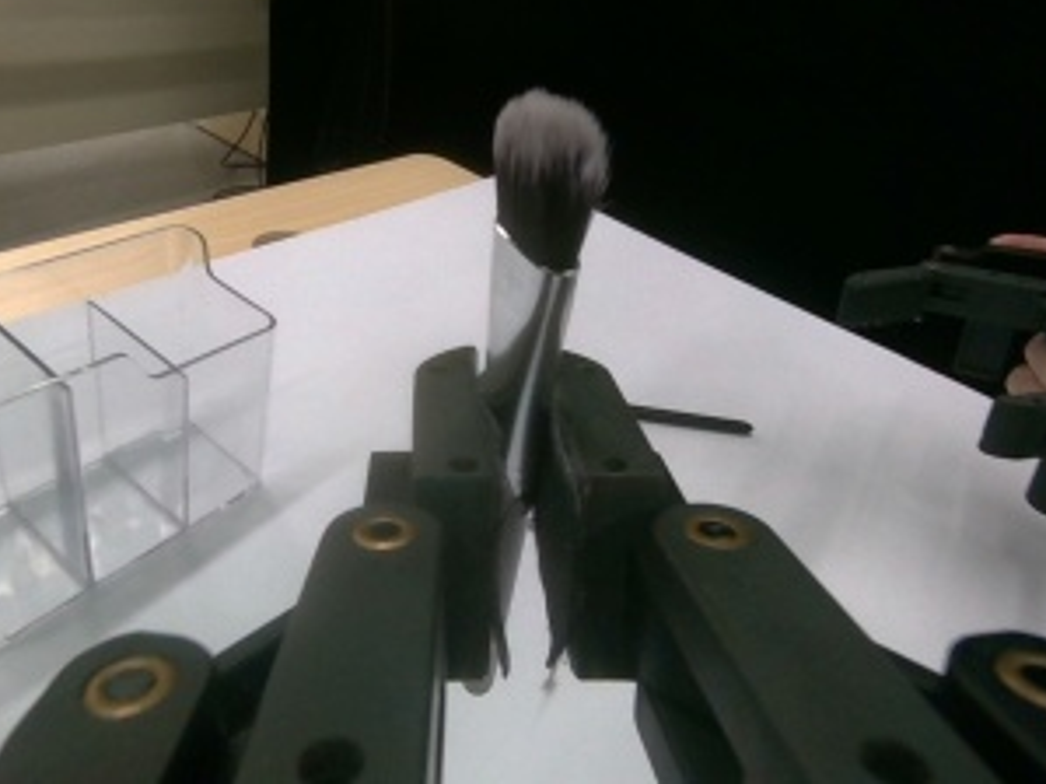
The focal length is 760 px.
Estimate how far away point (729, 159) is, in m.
1.070
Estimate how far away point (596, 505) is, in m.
0.076
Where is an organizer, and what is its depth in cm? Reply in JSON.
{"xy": [50, 390], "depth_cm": 21.4}
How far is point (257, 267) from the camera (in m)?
0.477
